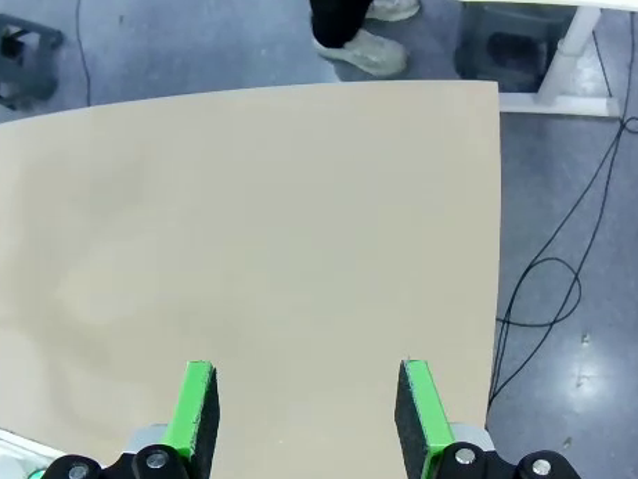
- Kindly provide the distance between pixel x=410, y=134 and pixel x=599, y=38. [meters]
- 1.204 m
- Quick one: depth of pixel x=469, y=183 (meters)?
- 0.609 m
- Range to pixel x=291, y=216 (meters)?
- 0.665 m
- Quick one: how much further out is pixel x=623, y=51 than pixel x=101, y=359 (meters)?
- 0.605 m
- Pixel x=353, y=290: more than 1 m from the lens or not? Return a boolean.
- false
